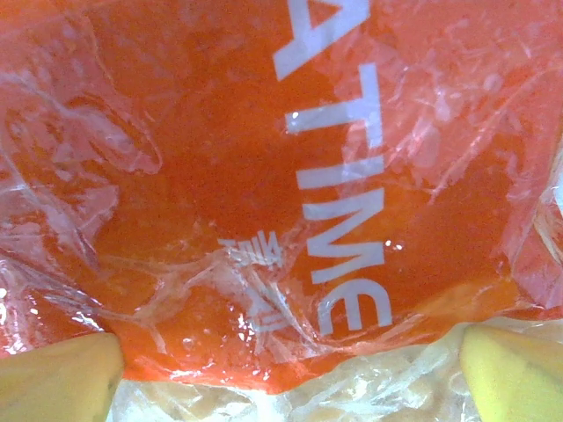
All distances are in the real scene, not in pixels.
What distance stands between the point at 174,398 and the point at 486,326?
8.9 cm

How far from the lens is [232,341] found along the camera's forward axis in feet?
0.269

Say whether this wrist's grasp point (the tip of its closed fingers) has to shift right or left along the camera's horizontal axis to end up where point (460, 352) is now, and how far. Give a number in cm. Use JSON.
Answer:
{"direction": "right", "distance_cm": 4.7}

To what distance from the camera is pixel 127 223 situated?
7.3cm

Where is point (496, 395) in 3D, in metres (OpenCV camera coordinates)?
(0.050, 0.043, 0.079)

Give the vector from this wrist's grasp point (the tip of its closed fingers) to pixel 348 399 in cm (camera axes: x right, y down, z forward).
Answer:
(1.7, 1.8, 0.6)

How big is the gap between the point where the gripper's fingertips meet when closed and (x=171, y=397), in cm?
4.1

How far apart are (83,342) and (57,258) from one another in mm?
22

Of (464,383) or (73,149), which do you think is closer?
(73,149)

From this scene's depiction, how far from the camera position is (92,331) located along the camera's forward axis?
0.083m

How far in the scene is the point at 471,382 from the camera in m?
0.089

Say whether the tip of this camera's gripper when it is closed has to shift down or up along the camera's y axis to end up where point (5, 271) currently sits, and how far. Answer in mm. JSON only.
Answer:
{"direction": "up", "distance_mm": 23}

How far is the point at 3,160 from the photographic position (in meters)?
0.068

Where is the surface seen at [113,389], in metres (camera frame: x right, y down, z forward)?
(-0.045, 0.047, 0.090)

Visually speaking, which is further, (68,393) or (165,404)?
(165,404)

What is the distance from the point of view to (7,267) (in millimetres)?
76

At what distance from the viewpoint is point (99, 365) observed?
0.083m

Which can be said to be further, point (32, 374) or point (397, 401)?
point (397, 401)

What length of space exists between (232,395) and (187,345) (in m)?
0.027

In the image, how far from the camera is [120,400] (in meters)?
0.102

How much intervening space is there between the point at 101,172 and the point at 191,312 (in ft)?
0.122

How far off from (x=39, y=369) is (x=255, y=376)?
46 millimetres

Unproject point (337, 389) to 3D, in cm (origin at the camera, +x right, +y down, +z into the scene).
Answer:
(1.5, 5.1, 9.8)

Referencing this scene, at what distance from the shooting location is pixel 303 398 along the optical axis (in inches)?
3.85

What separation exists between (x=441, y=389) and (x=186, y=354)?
0.073 metres
